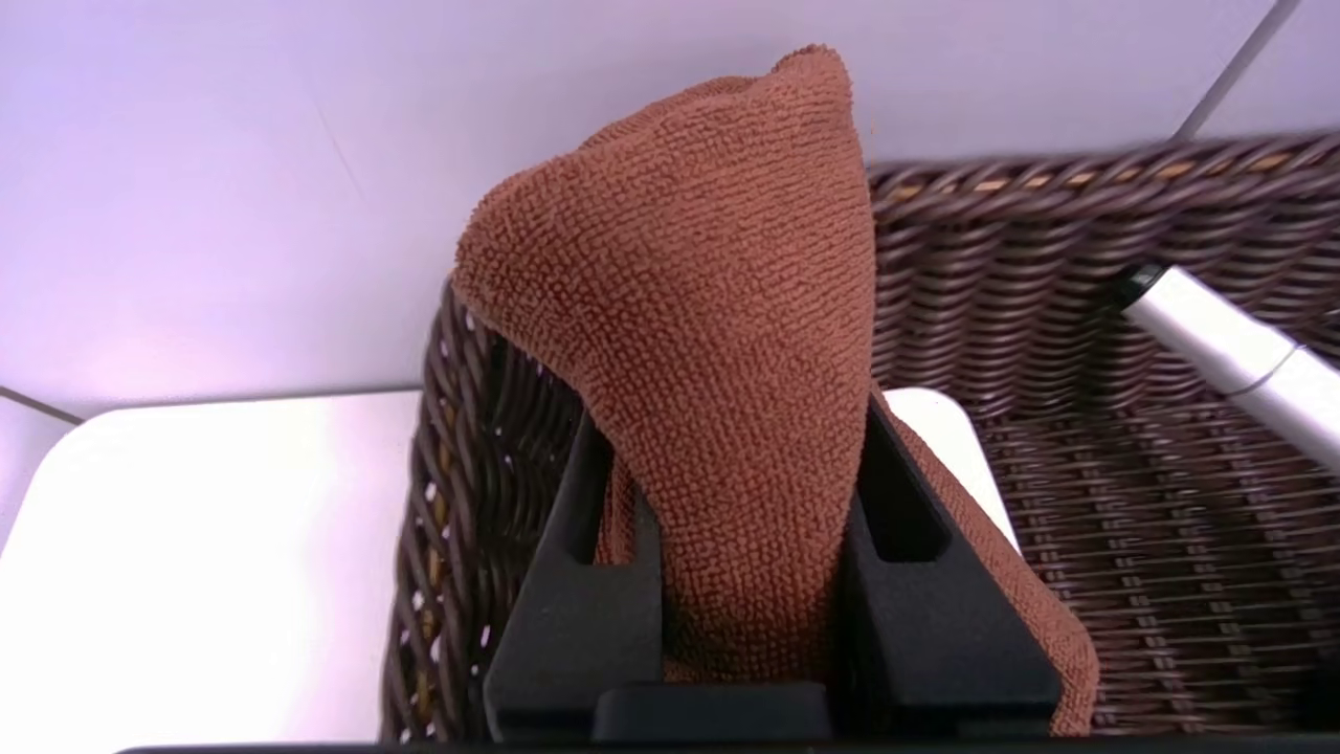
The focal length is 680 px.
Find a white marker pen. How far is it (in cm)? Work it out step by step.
Position in the image: (1234, 361)
Edges: (1228, 397), (1276, 329)
Apparent span = √((1276 − 1228)² + (397 − 329)²) = 83 px
True span ≈ 1.8 cm
Depth = focal length × true span ÷ apparent span = 680 × 1.8 ÷ 83 = 14.7 cm
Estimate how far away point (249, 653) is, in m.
0.232
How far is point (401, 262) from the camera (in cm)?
19.9
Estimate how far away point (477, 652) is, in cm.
13.4
